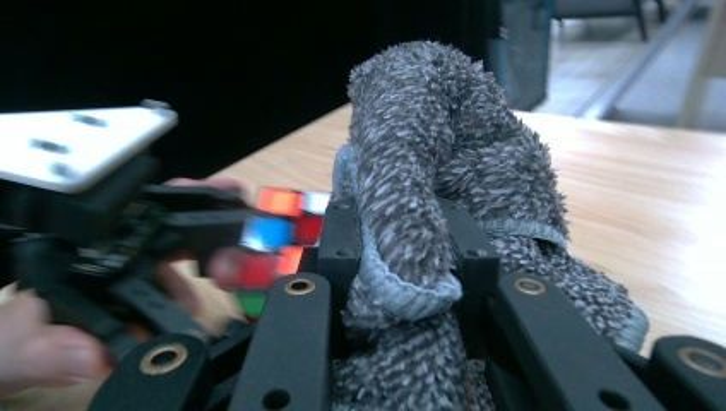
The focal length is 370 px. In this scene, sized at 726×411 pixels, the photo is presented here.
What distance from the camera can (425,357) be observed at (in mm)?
66

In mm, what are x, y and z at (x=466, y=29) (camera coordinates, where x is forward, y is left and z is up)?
(1291, -365, 611)

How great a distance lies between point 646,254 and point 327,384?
0.304 meters

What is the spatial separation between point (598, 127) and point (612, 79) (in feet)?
6.655

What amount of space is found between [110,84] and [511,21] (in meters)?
1.500

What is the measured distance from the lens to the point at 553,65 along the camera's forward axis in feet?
7.759

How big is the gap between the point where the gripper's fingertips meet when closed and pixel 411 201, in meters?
0.033

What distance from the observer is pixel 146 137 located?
0.510ft

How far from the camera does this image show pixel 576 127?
0.442 m

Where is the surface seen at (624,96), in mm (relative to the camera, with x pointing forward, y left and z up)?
(1610, -1143, 473)

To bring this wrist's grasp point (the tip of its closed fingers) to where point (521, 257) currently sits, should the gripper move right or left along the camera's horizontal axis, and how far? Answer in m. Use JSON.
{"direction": "right", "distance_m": 0.031}

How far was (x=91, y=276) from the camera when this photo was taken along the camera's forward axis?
158 mm

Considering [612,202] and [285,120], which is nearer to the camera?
[612,202]

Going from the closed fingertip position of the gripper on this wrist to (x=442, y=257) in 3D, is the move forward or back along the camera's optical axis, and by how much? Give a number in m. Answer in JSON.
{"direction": "back", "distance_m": 0.038}

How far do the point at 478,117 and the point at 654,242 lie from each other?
0.251 metres

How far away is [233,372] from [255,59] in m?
1.148

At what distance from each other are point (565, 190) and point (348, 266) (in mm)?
336

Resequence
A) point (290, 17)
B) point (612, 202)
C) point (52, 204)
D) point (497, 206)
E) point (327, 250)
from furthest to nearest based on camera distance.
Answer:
point (290, 17) > point (612, 202) > point (52, 204) > point (497, 206) > point (327, 250)

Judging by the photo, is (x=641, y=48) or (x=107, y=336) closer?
(x=107, y=336)

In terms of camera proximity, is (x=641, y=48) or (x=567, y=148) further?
(x=641, y=48)

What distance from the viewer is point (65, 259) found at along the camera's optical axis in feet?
0.525

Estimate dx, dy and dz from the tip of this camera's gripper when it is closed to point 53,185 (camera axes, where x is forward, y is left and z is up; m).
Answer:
(0.013, 0.114, 0.013)

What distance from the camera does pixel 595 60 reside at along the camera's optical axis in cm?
230.9

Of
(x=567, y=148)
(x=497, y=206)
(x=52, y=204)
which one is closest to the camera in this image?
(x=497, y=206)

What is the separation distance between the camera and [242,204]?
0.220 meters

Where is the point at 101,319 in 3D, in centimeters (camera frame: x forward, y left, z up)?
(15.0, 10.5, -4.6)

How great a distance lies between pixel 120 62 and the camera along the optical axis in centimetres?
81.9
